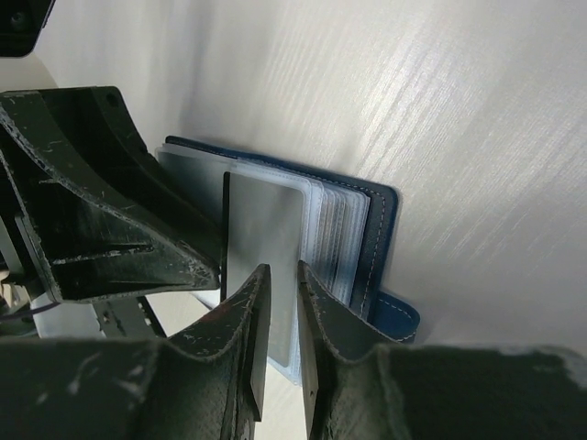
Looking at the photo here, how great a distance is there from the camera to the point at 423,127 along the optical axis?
0.121 metres

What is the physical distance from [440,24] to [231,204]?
0.116 m

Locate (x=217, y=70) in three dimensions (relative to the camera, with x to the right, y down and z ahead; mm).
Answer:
(-42, -85, 199)

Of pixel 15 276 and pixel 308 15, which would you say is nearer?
pixel 308 15

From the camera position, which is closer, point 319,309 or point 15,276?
point 319,309

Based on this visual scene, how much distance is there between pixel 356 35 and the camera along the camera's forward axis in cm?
13.4

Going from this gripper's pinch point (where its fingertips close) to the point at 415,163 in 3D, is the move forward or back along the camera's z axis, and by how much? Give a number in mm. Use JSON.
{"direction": "back", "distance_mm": 25}

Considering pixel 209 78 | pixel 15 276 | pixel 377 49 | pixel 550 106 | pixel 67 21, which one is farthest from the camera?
pixel 67 21

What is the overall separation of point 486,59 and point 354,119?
4.9 cm

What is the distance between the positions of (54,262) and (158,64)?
0.503 ft

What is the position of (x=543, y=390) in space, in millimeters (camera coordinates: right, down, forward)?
(22, 15, 31)

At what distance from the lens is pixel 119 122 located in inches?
7.63

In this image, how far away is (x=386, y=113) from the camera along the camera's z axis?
0.425 feet

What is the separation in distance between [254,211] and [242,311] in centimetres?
8.0

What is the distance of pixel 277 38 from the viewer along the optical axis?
0.164 meters

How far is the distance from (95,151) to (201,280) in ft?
0.293

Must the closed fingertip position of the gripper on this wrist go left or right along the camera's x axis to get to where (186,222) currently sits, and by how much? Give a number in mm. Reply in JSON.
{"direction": "left", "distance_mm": 53}

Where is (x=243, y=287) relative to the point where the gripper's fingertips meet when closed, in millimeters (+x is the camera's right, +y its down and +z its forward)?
(-12, 0, -35)

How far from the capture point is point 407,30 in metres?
0.120

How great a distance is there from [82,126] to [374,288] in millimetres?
165

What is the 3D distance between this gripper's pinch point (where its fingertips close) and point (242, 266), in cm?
3.9

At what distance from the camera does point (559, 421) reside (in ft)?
0.098

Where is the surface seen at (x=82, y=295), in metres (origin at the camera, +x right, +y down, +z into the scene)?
(-0.105, 0.036, 0.177)

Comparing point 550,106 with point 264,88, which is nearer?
point 550,106

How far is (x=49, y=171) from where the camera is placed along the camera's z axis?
0.495ft

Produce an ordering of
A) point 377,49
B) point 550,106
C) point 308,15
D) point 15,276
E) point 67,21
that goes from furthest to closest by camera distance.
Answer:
1. point 67,21
2. point 15,276
3. point 308,15
4. point 377,49
5. point 550,106

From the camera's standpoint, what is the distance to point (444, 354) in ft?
0.110
